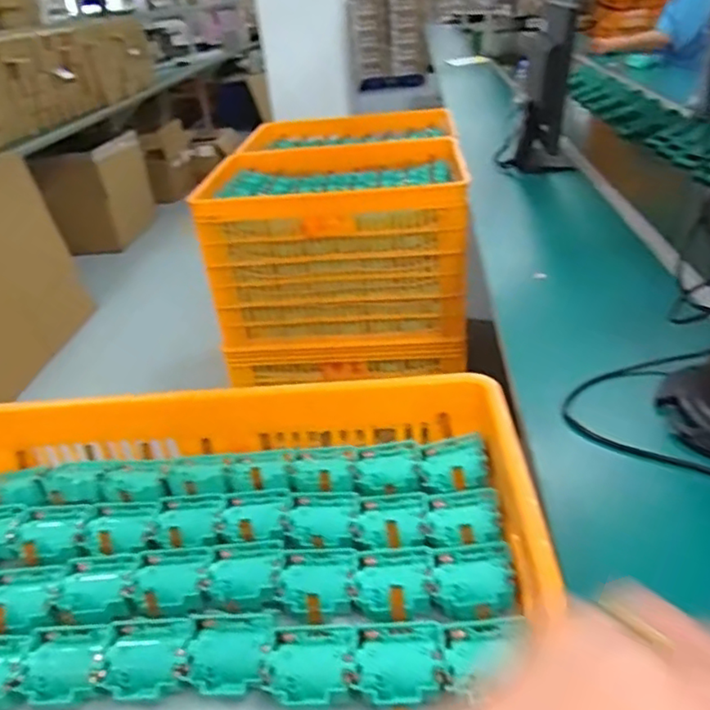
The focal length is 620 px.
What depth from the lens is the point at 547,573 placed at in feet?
1.61

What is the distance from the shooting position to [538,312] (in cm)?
146.9

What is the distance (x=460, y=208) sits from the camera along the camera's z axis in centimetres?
143.4

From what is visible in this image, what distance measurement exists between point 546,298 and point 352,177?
673mm

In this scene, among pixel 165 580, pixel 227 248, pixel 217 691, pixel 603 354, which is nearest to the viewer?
pixel 217 691

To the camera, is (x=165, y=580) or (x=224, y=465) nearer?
(x=165, y=580)

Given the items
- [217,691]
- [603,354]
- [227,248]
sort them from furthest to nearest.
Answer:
[227,248] → [603,354] → [217,691]

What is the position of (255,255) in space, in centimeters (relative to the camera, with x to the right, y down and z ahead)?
(-24.3, -24.3, 152.2)

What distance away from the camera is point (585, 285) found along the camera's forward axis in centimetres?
137.7

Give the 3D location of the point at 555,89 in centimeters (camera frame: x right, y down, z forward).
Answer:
(45.7, -60.5, 141.9)

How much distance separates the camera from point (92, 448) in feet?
2.57

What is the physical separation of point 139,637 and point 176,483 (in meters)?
0.20

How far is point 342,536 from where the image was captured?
2.126 feet

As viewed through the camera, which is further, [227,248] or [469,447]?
[227,248]

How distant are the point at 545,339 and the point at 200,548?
101.5 centimetres

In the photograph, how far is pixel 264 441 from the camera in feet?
2.52

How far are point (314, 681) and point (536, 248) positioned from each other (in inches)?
48.81

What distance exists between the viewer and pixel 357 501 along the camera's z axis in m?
0.68

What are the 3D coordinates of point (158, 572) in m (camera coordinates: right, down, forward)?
(-0.198, 0.220, 0.628)

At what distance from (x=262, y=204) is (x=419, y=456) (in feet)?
3.06

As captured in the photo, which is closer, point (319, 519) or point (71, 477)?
point (319, 519)

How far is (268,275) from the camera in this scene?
61.05 inches

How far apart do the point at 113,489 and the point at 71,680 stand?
220mm
